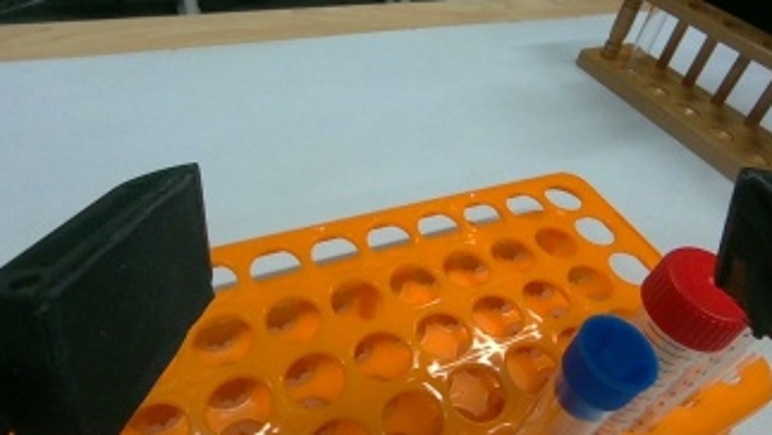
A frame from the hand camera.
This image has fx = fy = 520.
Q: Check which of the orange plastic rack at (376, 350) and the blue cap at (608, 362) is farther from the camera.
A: The orange plastic rack.
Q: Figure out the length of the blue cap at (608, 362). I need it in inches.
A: Around 0.9 inches.
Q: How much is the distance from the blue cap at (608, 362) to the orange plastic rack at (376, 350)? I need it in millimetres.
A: Around 91 millimetres.
